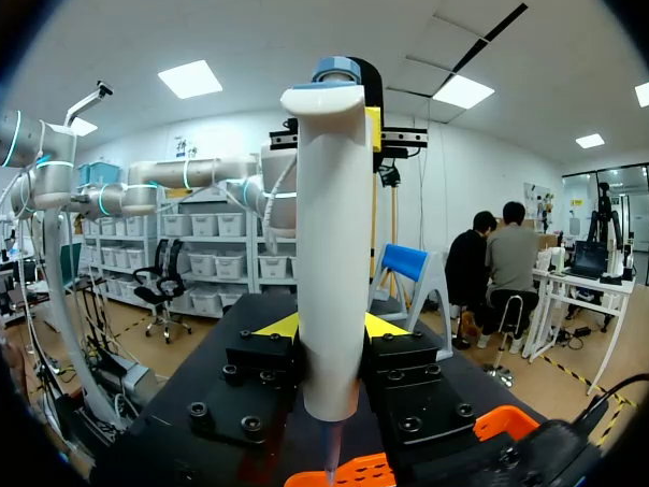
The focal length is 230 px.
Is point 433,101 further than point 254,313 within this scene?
Yes

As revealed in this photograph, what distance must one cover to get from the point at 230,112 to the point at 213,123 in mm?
280

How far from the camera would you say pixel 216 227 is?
219.2 centimetres

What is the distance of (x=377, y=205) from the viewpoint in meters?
2.69

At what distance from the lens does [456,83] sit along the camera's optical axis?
5.483 ft

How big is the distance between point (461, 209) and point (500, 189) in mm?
999

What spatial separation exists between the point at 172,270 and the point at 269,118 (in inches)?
84.53

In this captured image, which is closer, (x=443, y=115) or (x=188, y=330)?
(x=188, y=330)

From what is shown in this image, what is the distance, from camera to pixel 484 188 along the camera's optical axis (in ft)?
9.29

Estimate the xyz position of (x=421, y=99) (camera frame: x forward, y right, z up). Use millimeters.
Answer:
(2183, 1181, 1755)

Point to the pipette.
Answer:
[331,218]

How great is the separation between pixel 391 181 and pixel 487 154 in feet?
7.04

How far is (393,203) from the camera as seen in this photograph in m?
2.32

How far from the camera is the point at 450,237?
2.84 m

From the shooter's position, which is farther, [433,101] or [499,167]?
[499,167]

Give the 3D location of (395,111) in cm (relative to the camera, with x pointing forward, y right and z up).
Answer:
(258.6, 95.7, 178.2)

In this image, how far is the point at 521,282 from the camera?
99.3cm

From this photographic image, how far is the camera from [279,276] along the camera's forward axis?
2226 millimetres
